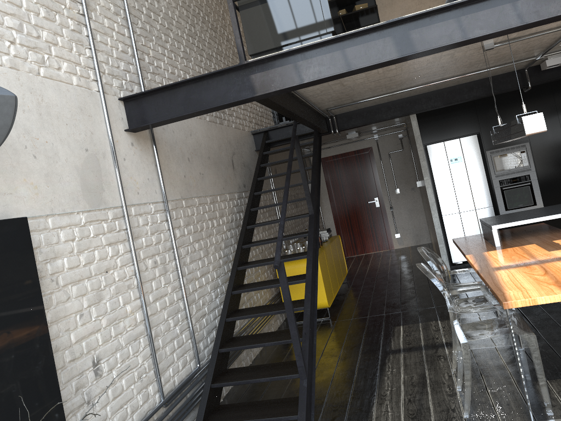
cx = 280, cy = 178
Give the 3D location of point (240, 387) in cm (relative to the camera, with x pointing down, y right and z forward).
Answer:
(184, -36, 428)

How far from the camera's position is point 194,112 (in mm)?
3335

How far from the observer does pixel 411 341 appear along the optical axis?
4525mm

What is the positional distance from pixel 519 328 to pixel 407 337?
1.93 metres

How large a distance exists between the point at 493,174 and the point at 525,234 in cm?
252

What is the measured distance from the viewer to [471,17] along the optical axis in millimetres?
2960

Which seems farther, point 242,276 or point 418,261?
point 418,261

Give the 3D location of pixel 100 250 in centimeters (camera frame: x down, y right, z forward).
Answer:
(43, -108, 292)

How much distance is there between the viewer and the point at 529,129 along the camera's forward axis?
298 centimetres

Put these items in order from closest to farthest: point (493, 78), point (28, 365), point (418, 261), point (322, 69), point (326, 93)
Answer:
point (28, 365)
point (322, 69)
point (326, 93)
point (493, 78)
point (418, 261)

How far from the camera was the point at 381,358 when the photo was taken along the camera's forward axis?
4.25m

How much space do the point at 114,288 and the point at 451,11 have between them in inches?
105

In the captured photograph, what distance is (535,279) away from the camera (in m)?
3.02

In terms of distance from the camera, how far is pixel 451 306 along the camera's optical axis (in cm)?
301

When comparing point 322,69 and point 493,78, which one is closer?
point 322,69

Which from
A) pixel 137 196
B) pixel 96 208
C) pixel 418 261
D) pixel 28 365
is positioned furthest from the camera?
pixel 418 261

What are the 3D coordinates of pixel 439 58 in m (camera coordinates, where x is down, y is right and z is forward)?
(-1.07, 1.41, 4.31)

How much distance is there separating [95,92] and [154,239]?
111cm

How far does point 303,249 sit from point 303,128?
5.29 ft

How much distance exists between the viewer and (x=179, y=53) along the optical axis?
4.77 metres

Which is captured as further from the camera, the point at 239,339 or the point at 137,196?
the point at 239,339

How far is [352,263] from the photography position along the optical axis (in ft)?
31.1

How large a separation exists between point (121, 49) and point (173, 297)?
192cm
